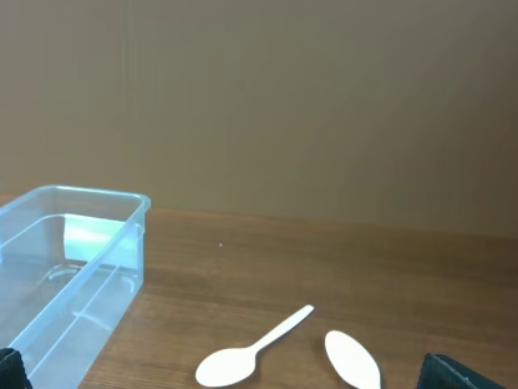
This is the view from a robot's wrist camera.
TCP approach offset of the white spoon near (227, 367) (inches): 7
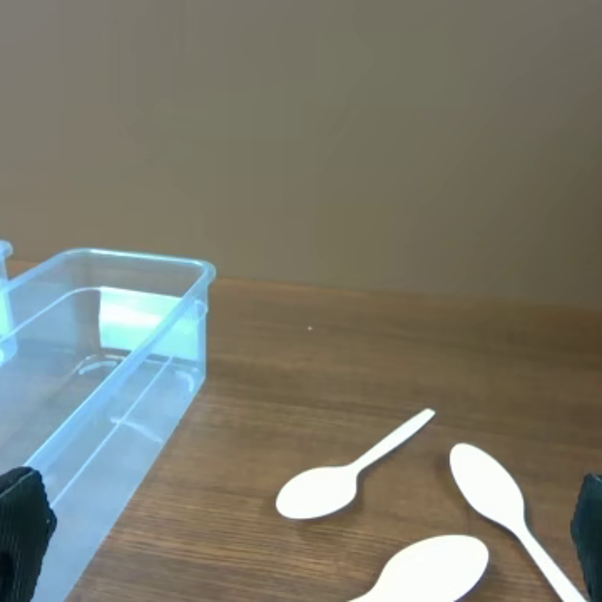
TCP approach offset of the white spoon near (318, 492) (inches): 7
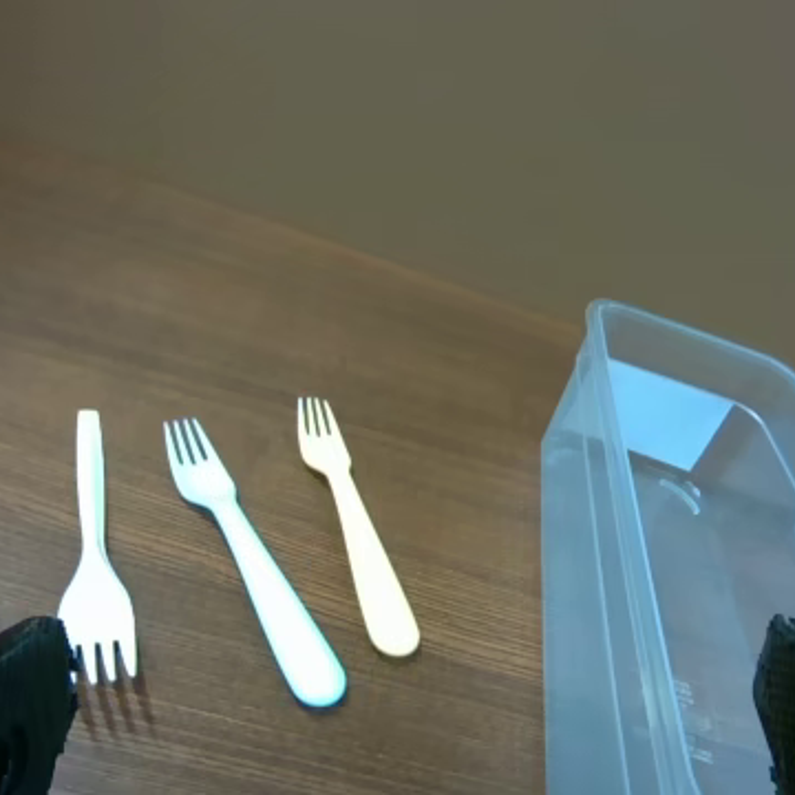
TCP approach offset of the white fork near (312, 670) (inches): 5
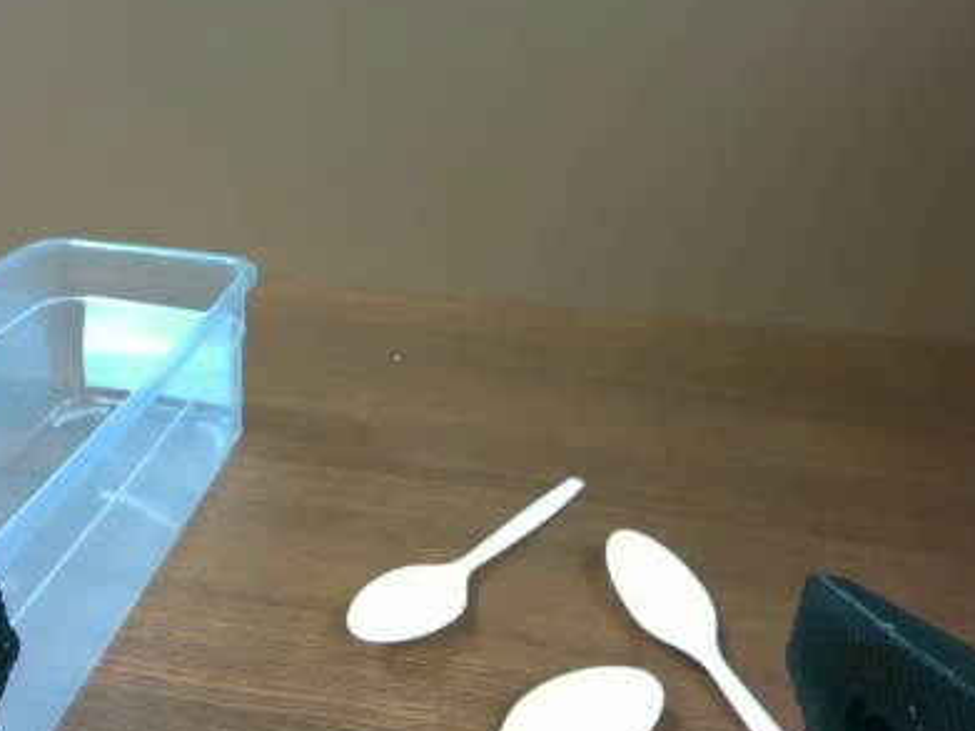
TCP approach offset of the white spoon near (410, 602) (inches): 7
